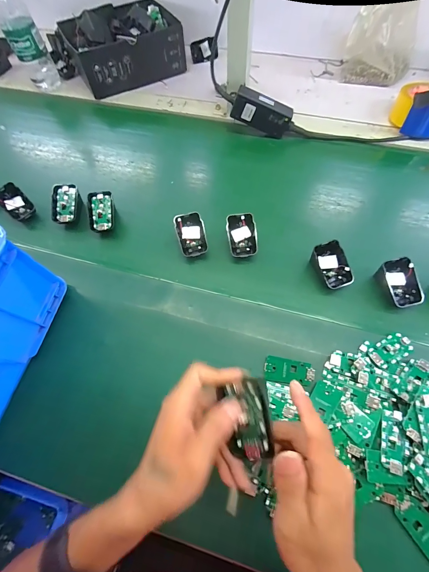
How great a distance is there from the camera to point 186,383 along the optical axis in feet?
0.792

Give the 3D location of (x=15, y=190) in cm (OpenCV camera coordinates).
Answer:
(-35.8, -17.2, 50.1)

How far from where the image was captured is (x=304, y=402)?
22.4 centimetres

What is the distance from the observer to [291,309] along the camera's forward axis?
0.414m

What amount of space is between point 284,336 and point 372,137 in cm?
47.9

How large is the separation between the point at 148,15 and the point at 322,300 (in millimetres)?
805

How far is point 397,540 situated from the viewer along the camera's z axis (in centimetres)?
29.5

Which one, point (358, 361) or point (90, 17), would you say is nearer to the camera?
point (358, 361)

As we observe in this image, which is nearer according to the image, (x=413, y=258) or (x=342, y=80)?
(x=413, y=258)

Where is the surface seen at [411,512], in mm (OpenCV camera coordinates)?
(219, 251, 302)

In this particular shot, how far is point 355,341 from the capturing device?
384 mm

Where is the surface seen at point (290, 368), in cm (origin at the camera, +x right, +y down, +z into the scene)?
(10.2, 11.1, 36.7)

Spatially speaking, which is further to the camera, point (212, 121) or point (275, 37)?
point (275, 37)

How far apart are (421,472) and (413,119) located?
0.603 meters

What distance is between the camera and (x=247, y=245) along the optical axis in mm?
451

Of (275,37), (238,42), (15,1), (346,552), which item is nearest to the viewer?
(346,552)

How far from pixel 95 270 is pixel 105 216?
0.336ft

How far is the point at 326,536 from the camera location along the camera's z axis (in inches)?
7.79

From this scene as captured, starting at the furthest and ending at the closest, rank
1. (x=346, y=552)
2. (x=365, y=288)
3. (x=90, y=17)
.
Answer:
(x=90, y=17) > (x=365, y=288) > (x=346, y=552)

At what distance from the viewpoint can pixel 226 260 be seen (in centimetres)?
47.0

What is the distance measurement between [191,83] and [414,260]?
0.631 meters

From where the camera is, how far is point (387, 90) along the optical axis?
640 millimetres

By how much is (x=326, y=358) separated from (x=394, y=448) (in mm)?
118
